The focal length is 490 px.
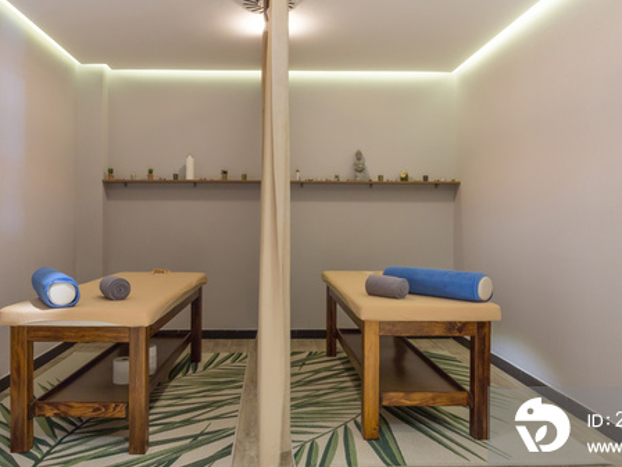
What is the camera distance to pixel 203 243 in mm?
4394

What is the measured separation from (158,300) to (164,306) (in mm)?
43

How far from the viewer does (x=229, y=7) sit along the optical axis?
9.58ft

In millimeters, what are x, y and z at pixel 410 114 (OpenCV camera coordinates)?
(882, -1075, 4531)

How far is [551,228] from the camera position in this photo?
3032 millimetres

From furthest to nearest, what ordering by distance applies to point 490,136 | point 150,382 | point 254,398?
point 490,136 → point 254,398 → point 150,382

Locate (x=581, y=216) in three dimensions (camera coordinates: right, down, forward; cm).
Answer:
(142, -10, 276)

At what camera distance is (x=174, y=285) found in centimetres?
282

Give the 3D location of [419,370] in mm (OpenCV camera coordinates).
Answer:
(571, 727, 2712)

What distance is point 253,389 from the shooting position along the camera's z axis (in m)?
3.00

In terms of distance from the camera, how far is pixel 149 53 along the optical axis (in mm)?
3739

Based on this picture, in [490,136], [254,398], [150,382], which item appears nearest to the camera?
[150,382]

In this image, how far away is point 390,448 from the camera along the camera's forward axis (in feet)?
7.45

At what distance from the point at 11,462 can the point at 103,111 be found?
3006mm

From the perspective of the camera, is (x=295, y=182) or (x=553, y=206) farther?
(x=295, y=182)

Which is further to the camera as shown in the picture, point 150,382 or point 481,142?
point 481,142

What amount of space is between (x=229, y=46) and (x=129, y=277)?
1.84 metres

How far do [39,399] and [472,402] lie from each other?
197 centimetres

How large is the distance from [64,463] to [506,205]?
10.2 feet

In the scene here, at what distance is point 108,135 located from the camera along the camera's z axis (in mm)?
4295

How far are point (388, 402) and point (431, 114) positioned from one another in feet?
9.76

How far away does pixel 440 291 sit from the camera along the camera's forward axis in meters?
2.43
